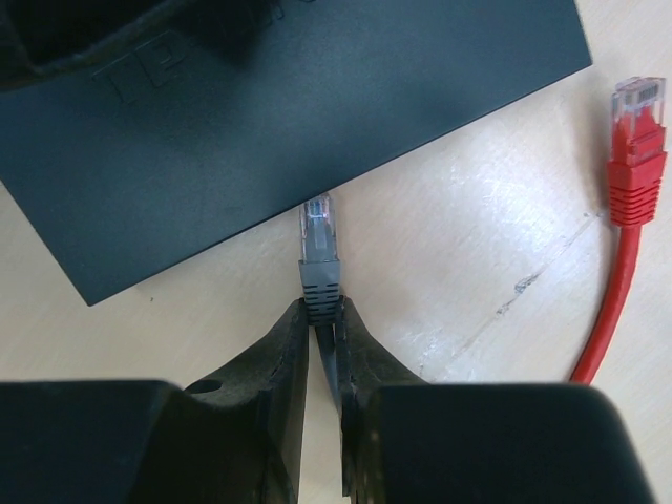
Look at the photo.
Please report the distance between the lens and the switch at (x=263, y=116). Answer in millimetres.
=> 107mm, roughly.
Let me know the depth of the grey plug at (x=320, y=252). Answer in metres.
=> I'd estimate 0.136m.
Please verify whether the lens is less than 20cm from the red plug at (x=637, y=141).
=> Yes
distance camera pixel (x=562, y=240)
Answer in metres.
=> 0.140m or so.
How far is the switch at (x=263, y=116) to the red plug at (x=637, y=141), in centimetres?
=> Roughly 10.4cm in a straight line.
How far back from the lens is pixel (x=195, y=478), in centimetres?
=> Close to 4.3cm.
